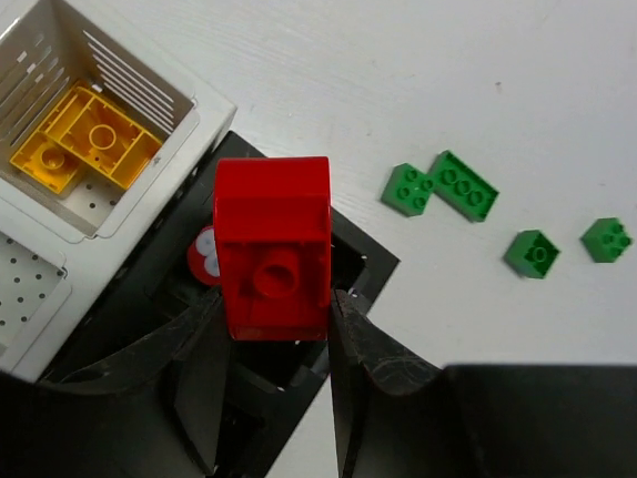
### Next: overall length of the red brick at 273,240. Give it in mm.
58 mm

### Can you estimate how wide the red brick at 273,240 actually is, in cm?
3.3 cm

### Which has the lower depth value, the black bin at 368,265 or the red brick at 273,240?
the red brick

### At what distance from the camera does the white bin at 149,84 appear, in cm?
20.7 cm

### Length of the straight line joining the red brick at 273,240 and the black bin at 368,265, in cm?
10.6 cm

